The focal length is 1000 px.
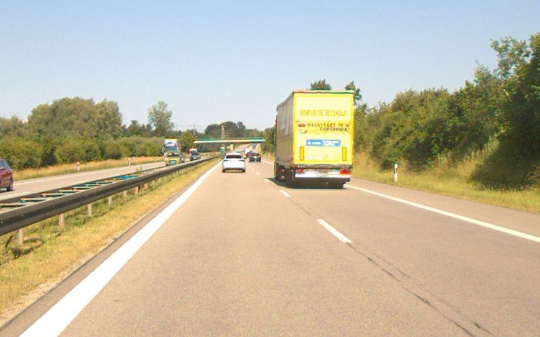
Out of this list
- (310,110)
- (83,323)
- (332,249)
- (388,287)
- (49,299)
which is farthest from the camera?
(310,110)

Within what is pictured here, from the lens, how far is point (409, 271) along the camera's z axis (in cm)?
1309

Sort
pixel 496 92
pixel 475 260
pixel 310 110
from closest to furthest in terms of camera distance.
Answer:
pixel 475 260 < pixel 310 110 < pixel 496 92

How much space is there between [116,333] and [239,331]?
41.1 inches

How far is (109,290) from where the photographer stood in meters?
11.0

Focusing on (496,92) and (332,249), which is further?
(496,92)

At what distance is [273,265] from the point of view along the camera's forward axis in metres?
13.7

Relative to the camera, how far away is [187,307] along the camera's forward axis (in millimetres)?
9820

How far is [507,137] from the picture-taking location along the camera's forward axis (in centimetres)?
4553

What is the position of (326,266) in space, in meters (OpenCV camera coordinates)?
(0.75, 1.24, 13.41)

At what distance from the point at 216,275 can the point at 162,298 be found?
207 cm

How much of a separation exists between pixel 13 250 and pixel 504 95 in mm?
38946

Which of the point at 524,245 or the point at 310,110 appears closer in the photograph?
the point at 524,245

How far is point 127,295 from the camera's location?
35.0 feet

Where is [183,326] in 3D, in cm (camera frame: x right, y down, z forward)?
(-75, 131, 873)

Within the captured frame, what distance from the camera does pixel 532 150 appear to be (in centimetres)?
4446

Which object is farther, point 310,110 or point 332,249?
point 310,110

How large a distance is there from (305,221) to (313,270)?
8972mm

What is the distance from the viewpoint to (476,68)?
50557 mm

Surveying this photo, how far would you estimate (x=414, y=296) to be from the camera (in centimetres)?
1086

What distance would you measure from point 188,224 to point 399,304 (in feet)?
35.6

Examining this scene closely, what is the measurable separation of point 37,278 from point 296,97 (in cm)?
3035

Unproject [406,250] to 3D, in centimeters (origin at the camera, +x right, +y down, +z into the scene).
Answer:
(212, 122, 1565)
